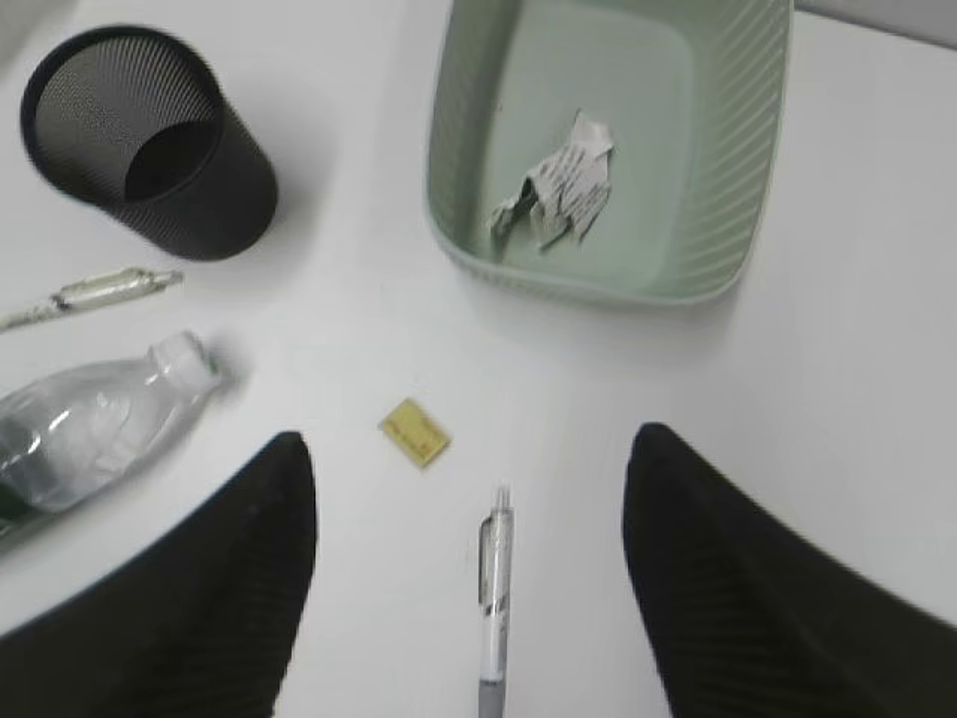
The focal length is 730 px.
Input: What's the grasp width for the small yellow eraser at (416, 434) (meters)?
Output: 0.021 meters
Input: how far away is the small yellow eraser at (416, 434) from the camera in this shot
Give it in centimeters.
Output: 37.4 centimeters
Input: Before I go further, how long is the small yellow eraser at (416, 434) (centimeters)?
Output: 3.2 centimeters
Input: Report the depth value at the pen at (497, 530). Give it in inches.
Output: 14.6 inches
